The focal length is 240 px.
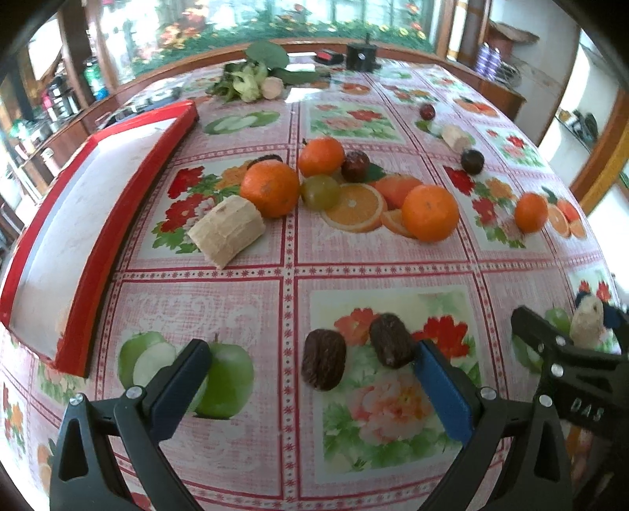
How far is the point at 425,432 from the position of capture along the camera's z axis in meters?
0.089

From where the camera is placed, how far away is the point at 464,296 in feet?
0.410

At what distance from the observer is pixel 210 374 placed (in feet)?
0.344

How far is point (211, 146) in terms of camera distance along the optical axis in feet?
0.649

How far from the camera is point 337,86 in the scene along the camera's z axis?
28.0 centimetres

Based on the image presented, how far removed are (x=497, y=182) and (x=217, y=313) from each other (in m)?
0.271

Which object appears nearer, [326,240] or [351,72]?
[326,240]

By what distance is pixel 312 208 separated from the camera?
14.7 cm

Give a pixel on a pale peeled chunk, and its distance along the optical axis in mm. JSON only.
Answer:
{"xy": [226, 230], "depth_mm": 117}

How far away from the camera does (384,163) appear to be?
181mm

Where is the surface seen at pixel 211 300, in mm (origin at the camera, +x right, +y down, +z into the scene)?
(-55, 16, 124)

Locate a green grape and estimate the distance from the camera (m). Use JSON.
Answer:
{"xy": [320, 192], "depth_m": 0.142}

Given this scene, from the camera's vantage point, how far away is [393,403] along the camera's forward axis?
9.8 centimetres

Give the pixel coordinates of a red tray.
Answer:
(91, 271)

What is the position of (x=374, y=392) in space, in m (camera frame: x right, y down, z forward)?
(0.030, 0.057, 0.101)

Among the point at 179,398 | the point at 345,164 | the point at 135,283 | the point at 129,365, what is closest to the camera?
the point at 179,398

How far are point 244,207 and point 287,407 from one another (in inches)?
3.99

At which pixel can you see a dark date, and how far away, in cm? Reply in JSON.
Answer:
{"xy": [356, 166], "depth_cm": 15.7}

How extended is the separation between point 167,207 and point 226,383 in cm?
13.8

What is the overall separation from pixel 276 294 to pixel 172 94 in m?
0.437

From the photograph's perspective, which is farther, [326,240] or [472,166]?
[472,166]
